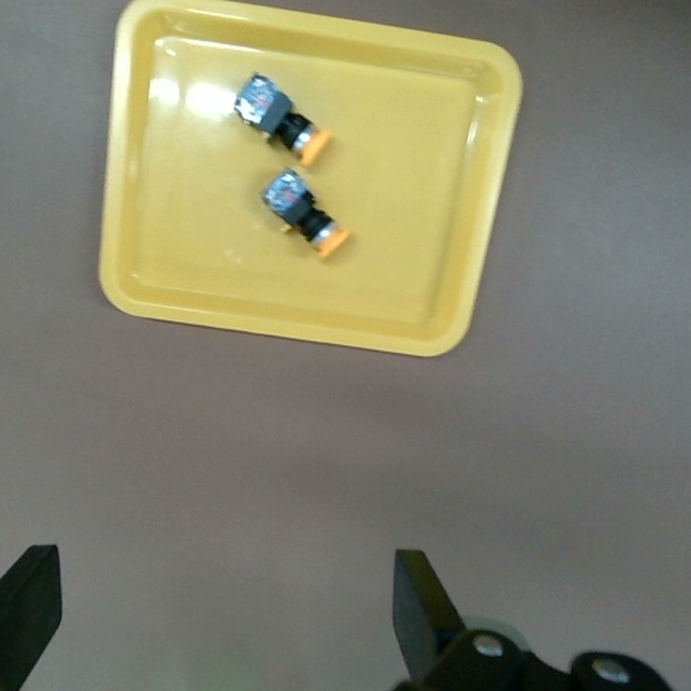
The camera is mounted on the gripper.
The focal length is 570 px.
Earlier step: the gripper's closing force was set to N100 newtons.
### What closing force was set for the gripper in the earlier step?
N100 newtons

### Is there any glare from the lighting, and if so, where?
Yes, bright reflections show on the shiny floor of the tray, near its upper left.

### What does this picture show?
A yellow tray holding two small switch-like parts with orange ends sits on a plain grey surface, with black gripper jaws at the bottom of the view.

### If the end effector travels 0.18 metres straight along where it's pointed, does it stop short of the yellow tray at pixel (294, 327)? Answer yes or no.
yes

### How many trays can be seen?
There is one tray.

